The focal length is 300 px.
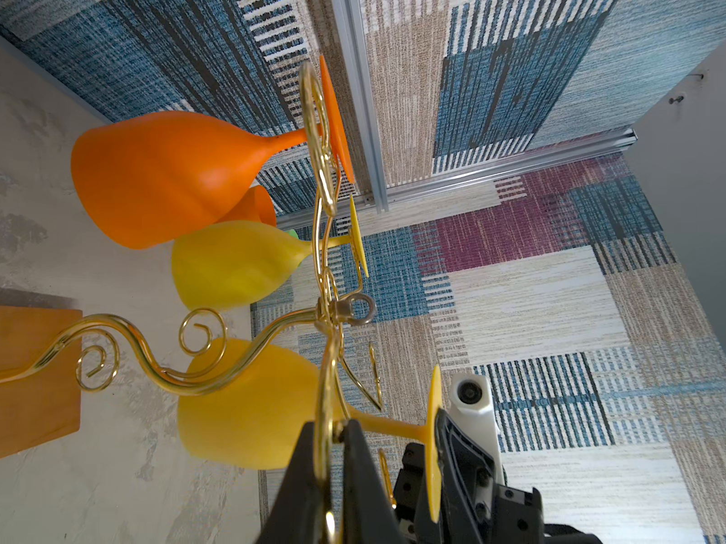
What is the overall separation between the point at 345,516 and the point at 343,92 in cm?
54.0

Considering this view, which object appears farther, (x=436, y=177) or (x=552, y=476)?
(x=436, y=177)

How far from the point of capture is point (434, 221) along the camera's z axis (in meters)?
0.793

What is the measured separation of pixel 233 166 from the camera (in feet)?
0.707

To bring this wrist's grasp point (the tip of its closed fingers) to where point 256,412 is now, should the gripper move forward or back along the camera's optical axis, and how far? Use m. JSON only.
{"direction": "forward", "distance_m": 0.100}

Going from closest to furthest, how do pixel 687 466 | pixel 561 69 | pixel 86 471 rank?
pixel 86 471, pixel 561 69, pixel 687 466

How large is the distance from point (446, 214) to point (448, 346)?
0.303 meters

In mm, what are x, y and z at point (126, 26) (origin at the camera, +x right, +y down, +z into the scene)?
(-288, -281, 333)

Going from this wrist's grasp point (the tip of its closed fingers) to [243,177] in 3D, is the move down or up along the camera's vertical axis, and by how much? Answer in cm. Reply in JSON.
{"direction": "up", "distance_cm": 11.8}

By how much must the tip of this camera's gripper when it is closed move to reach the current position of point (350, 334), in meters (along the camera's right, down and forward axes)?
(-0.026, 0.095, 0.669)

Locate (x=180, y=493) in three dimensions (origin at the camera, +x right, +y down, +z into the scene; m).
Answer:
(-0.278, 0.314, 0.442)

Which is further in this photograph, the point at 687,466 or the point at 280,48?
the point at 687,466

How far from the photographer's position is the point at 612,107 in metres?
0.653

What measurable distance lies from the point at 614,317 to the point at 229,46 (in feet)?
2.746

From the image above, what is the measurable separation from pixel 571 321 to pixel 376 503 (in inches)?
30.06

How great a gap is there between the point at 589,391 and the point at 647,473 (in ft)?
0.467

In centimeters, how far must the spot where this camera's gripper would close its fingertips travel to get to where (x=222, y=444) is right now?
14.4

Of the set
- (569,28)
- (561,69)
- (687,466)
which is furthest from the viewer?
(687,466)

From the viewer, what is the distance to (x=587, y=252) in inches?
28.46

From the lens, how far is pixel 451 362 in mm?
714

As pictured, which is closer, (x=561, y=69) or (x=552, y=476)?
(x=561, y=69)

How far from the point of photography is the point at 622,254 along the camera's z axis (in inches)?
28.05

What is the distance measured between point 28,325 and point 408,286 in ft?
2.179

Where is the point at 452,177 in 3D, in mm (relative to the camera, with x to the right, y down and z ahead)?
(215, -222, 780)

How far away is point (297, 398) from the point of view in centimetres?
20.2

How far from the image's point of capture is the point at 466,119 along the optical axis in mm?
605

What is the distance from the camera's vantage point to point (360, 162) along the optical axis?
2.217 feet
